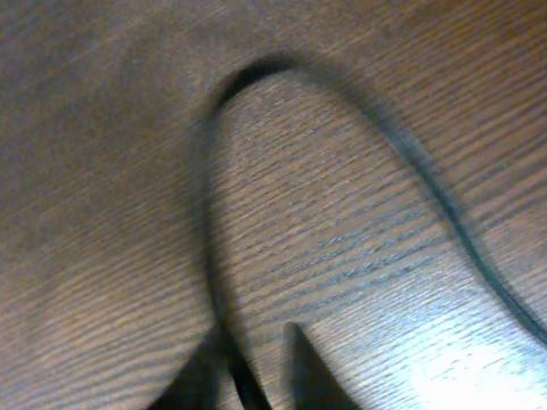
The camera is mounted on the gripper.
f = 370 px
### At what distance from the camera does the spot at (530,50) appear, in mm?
~154 millimeters

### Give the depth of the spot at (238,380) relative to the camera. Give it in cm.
~16 centimeters

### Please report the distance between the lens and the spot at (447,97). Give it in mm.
~155 millimeters

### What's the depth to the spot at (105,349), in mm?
~159 millimeters

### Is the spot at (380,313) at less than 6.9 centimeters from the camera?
nope

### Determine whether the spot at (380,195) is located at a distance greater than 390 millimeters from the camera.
nope

